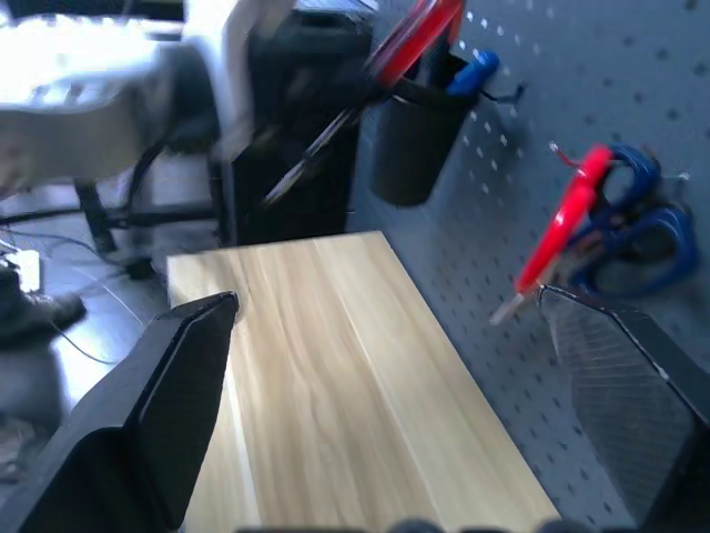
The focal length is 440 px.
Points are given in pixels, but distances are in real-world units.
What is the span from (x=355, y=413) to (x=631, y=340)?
0.357 m

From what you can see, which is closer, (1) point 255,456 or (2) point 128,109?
(2) point 128,109

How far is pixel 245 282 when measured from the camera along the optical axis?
52.4 cm

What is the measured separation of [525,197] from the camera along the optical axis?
13.41 inches

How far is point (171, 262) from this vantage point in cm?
54.3

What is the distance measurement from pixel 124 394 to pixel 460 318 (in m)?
0.428

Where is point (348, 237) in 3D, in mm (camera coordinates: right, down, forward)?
(-1, -42, 618)

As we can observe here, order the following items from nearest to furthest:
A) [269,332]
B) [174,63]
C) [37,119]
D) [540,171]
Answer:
[37,119], [174,63], [540,171], [269,332]

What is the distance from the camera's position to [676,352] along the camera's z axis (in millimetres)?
70

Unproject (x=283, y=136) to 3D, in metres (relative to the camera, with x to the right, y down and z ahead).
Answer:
(-0.035, -0.070, 0.234)

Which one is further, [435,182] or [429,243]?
[429,243]

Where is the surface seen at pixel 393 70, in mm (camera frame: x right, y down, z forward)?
(25, -115, 255)

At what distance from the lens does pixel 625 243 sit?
0.768 feet

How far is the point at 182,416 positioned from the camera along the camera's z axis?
0.074 meters

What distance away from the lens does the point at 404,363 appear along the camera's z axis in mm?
455

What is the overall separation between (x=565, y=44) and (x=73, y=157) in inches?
11.71

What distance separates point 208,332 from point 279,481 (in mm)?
310

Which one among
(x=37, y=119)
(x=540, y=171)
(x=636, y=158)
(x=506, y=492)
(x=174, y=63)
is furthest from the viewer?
(x=506, y=492)

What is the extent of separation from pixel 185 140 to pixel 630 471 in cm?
20.6

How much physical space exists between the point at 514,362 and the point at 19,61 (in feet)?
1.274

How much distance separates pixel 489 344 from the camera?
42.0 cm

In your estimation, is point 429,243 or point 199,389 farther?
point 429,243

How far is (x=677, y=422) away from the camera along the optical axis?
6.3cm
